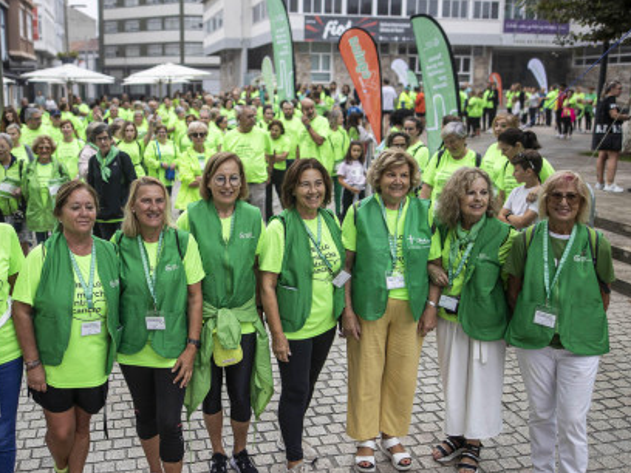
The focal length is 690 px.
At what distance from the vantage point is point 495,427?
4.40 meters

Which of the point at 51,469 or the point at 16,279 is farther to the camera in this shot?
the point at 51,469

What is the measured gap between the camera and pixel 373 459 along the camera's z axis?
433cm

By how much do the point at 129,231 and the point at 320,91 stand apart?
2546 centimetres

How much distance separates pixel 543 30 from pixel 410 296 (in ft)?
168

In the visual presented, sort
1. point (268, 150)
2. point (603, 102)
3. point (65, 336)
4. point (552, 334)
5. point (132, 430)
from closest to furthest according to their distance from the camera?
point (65, 336), point (552, 334), point (132, 430), point (268, 150), point (603, 102)

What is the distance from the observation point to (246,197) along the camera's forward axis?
399 cm

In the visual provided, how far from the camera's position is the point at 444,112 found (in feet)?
33.0

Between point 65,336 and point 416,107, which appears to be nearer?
point 65,336

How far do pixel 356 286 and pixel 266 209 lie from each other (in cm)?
625

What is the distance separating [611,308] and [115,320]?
6.05 meters

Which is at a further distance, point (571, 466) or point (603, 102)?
point (603, 102)

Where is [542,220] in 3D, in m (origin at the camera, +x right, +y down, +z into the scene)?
(1.27, -0.09, 4.06)

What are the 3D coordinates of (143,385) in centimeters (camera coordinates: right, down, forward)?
(-92, 79, 360)

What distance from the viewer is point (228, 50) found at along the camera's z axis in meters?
56.6

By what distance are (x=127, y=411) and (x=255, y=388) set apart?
1.62 metres

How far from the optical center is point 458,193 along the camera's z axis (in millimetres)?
4232

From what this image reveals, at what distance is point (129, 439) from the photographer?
4626 mm

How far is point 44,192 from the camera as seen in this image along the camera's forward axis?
7522 mm

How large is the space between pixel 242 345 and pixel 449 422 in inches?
58.6

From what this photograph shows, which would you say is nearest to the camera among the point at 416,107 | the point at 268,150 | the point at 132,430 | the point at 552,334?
the point at 552,334

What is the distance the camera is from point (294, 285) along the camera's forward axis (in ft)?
12.7

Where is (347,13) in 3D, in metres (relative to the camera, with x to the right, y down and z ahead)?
(2.05, -15.09, 47.08)
